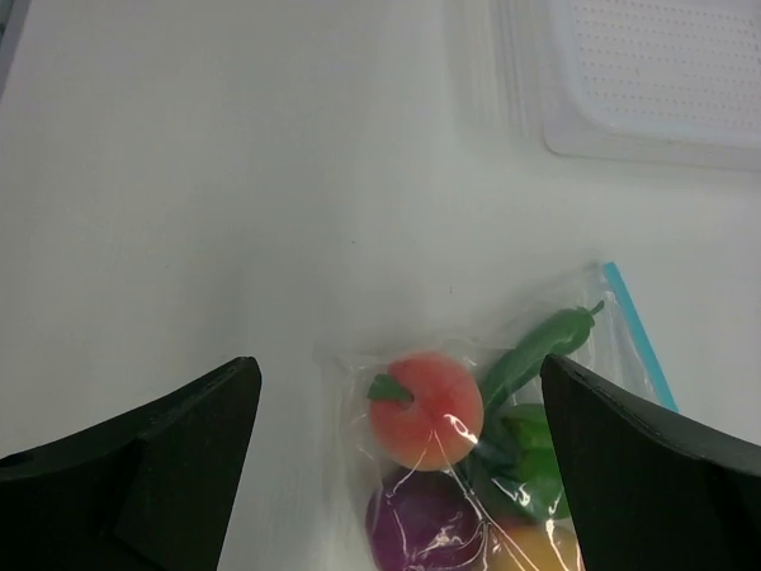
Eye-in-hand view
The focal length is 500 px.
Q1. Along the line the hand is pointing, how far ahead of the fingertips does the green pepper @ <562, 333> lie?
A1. 0.142 meters more.

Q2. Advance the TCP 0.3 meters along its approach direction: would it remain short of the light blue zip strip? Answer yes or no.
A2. no

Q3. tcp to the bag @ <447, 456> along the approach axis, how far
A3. 0.044 meters or so.

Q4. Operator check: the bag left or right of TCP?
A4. Right, that's it.

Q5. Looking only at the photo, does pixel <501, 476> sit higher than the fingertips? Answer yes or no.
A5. No.

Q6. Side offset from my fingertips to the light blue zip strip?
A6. Roughly 0.182 meters right for the light blue zip strip.

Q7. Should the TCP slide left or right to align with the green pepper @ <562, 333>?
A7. Right for the green pepper @ <562, 333>.

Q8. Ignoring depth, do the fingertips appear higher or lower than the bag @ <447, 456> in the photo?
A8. In the photo, the fingertips appear higher than the bag @ <447, 456>.

